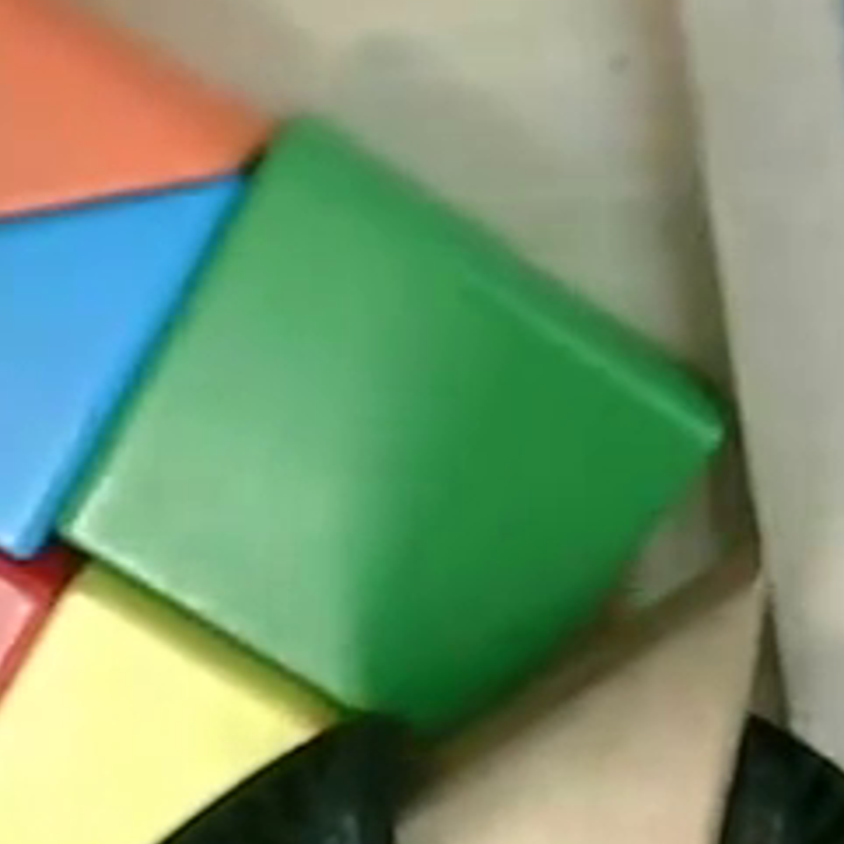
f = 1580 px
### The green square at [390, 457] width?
Around 3.6 cm.

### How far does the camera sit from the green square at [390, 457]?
Around 11.2 cm.

